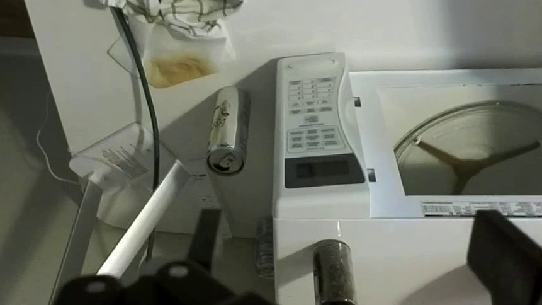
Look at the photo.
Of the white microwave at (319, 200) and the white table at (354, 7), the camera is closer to the white microwave.
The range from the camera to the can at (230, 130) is 659 millimeters.
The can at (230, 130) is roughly 54 millimeters across.
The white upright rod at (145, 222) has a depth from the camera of 660 millimeters.
